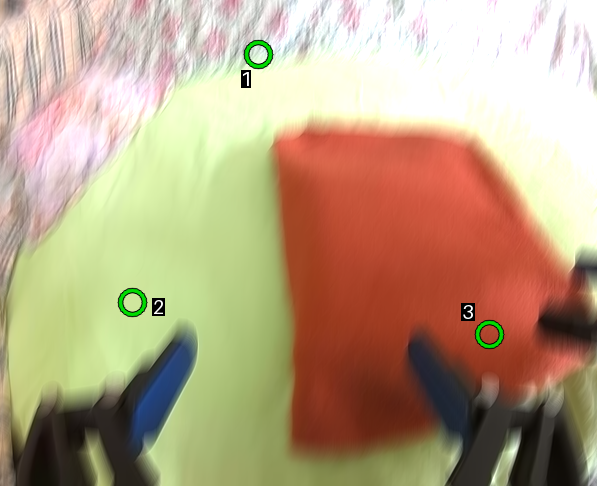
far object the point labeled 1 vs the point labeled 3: the point labeled 1
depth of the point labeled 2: 22.0 cm
